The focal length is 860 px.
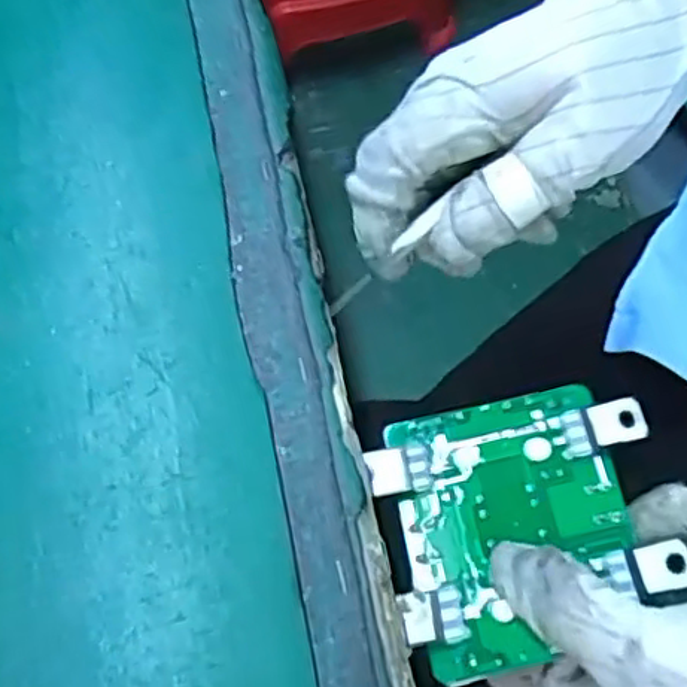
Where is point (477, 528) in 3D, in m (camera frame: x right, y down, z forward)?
(0.045, 0.060, 0.286)

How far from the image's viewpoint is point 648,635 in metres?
0.241

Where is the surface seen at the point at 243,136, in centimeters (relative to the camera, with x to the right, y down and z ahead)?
(-3.7, -7.9, 32.3)

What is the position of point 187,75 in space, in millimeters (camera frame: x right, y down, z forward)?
(-60, -104, 332)

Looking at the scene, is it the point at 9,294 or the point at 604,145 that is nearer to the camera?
the point at 604,145

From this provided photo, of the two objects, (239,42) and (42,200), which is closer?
(42,200)

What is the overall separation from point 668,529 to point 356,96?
3.554 ft

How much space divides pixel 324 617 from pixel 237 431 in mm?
62

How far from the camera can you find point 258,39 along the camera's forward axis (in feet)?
1.136

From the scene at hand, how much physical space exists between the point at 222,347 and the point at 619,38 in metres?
0.157

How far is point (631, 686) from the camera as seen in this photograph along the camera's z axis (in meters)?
0.242

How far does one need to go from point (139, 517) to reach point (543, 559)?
123mm

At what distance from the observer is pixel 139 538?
0.261 meters

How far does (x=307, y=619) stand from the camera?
0.823 feet

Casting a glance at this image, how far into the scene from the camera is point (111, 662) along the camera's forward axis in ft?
0.806

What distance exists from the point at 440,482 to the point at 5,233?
0.172 metres

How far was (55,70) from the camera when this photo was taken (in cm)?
33.2

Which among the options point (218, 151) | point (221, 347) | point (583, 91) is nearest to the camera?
point (583, 91)

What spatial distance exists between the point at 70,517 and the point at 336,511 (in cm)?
7.8

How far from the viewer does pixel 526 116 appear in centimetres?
25.5

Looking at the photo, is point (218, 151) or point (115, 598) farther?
point (218, 151)

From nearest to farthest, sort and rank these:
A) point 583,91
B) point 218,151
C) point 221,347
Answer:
point 583,91 < point 221,347 < point 218,151

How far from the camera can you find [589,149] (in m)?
0.246
